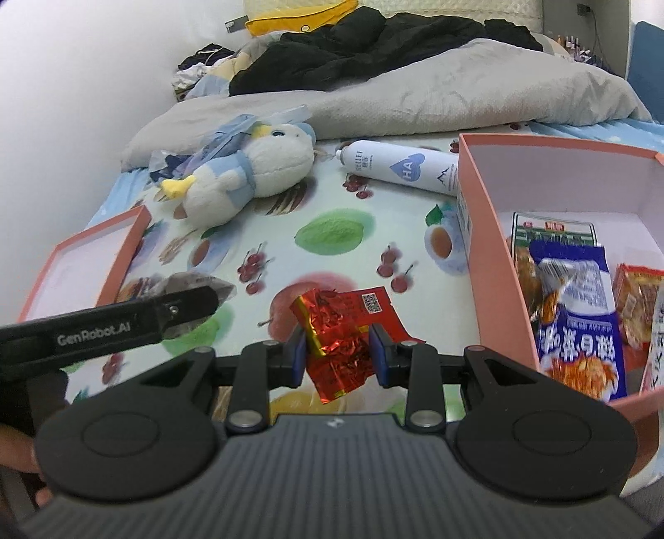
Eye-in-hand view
Q1. what depth is the surface at (x=126, y=267) at
Reply in plain English.
A1. Looks like 44.0 centimeters.

Q2. Determine the distance from the surface at (x=143, y=368) to the surface at (x=238, y=203). Reply in plain English.
A2. approx 27.2 centimeters

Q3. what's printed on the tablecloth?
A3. fruit and leaves

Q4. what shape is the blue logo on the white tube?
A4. a heart

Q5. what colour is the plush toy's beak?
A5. yellow

Q6. Figure out whether the pink box seen at (x=477, y=231) or the crinkled red foil snack packet seen at (x=344, y=331) is nearer the camera. Reply in plain English.
A6. It looks like the crinkled red foil snack packet is nearer.

